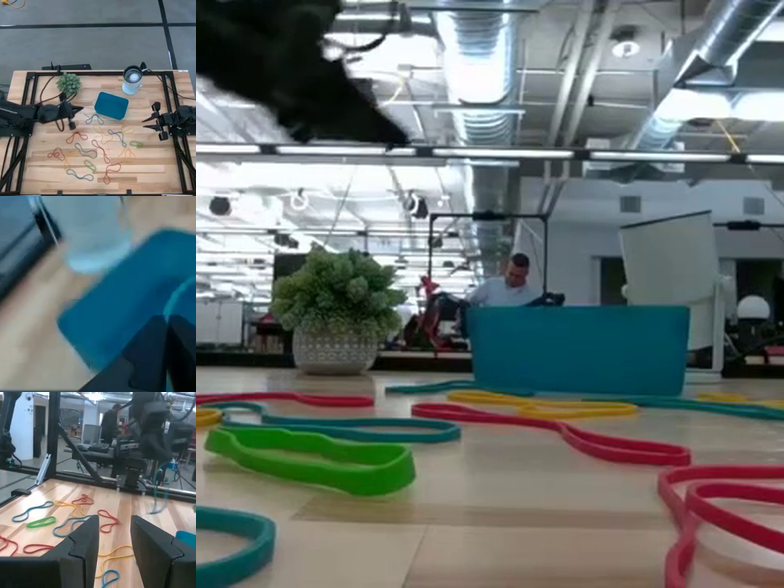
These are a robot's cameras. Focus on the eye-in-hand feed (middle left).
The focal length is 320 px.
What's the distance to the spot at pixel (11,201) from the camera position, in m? Its depth is about 3.168 m.
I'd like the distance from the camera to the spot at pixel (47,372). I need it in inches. Estimated at 14.4 in.
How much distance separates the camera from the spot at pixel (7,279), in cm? Estimated at 50.1 cm.
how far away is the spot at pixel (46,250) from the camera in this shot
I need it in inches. It's 22.0 in away.
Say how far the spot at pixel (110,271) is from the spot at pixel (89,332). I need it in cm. Somewhere around 7.1 cm.
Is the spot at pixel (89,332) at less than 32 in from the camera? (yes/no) yes
